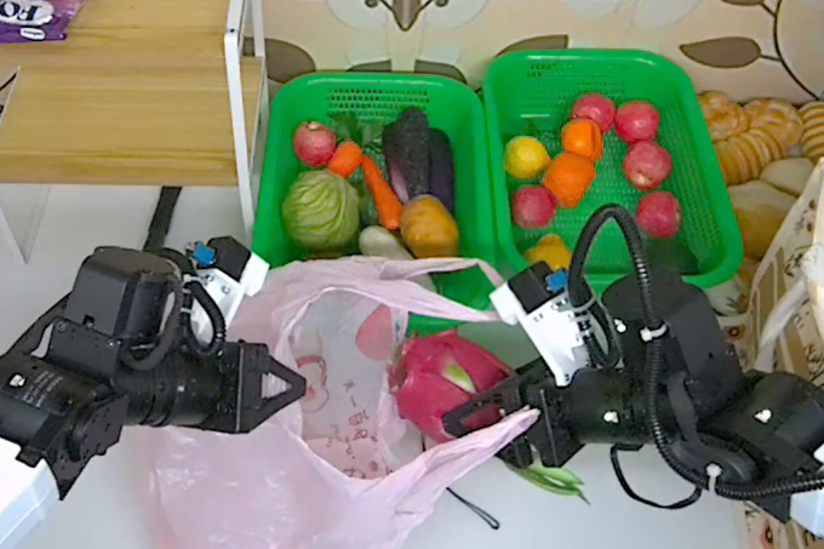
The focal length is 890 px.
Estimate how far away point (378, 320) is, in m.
0.84
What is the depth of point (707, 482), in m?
0.56
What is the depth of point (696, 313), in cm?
58.0
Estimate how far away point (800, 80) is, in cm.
121.4
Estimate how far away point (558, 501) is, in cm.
70.7
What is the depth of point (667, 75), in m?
1.17
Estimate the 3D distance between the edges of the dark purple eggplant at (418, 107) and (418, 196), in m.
0.12
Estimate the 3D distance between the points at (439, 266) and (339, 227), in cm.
22.6
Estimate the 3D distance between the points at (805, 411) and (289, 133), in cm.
71.1
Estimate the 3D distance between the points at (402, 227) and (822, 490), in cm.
58.5
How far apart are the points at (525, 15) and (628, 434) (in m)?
0.64
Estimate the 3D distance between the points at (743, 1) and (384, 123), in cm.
47.5
